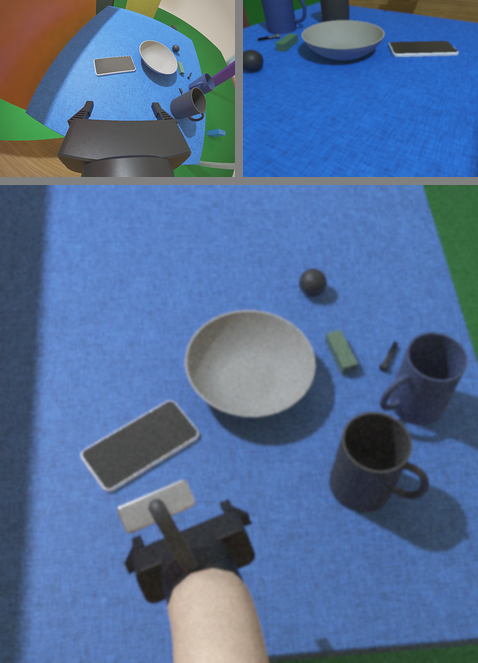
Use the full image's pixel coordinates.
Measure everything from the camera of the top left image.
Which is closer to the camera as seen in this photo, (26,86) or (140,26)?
(26,86)

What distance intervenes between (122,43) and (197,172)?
2173 mm

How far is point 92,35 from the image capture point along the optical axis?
16.85 inches

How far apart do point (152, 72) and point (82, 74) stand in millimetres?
265

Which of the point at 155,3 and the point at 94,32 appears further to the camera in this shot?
the point at 155,3

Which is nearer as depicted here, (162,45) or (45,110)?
(45,110)

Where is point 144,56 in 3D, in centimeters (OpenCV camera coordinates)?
(11.5, -13.7, 40.8)

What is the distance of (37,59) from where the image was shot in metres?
0.35

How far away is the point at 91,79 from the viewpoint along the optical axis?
336 millimetres

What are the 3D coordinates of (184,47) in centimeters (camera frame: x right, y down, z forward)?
(44.0, -27.4, 53.5)

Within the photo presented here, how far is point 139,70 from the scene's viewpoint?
1.252 ft

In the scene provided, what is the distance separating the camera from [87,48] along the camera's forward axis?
39.0 centimetres

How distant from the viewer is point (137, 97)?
33.4cm

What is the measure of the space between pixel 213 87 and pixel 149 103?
1.030 ft

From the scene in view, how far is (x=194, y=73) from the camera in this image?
45.0cm

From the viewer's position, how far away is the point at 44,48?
0.37 m

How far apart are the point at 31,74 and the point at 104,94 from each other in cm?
36.2
